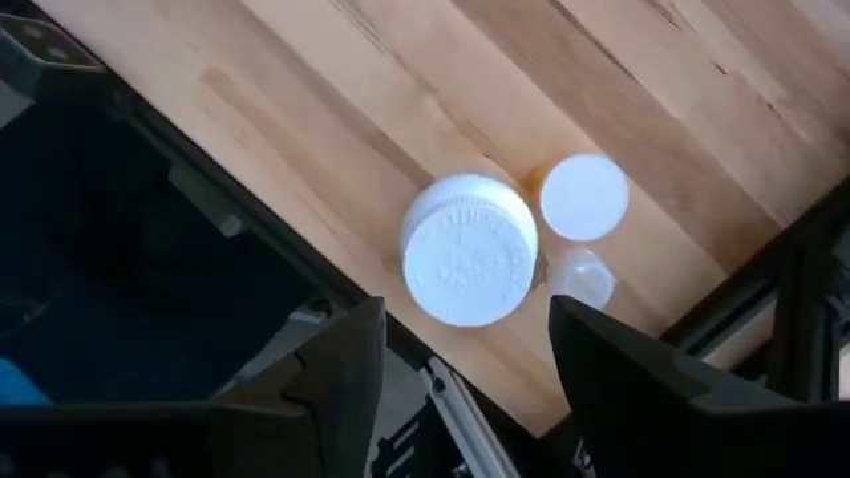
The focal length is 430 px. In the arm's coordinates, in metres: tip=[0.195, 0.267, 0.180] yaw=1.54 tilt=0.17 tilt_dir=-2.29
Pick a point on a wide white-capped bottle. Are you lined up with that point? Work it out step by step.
Wide white-capped bottle: at (468, 267)
Where the gripper would land: (482, 249)
Offset right in the image ~ -0.005 m
Offset up in the image ~ -0.007 m
Image right, in the arm's axes = (cos(yaw), sin(yaw)) = (cos(1.54), sin(1.54)) = (0.031, 1.000)
Image up, in the arm's axes = (-sin(yaw), cos(yaw)) = (-1.000, 0.031)
Move = offset right * image right + offset up * image up = -0.005 * (0.031, 1.000) + (-0.007) * (-1.000, 0.031) = (0.007, -0.005) m
New position = tip + move = (0.195, 0.267) + (0.007, -0.005) = (0.202, 0.262) m
Distance to move = sqrt(0.007**2 + (-0.005)**2) = 0.009 m
Lined up (within 0.02 m)? 0.009 < 0.02, so yes
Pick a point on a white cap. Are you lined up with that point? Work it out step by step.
White cap: at (583, 198)
Where the gripper would land: (482, 249)
Offset right in the image ~ 0.050 m
Offset up in the image ~ 0.011 m
Image right, in the arm's axes = (cos(yaw), sin(yaw)) = (cos(1.54), sin(1.54)) = (0.031, 1.000)
Image up, in the arm's axes = (-sin(yaw), cos(yaw)) = (-1.000, 0.031)
Move = offset right * image right + offset up * image up = 0.050 * (0.031, 1.000) + 0.011 * (-1.000, 0.031) = (-0.009, 0.050) m
New position = tip + move = (0.195, 0.267) + (-0.009, 0.050) = (0.186, 0.317) m
Distance to move = sqrt((-0.009)**2 + 0.050**2) = 0.051 m
Lined up (within 0.02 m)? 0.051 >= 0.02, so no
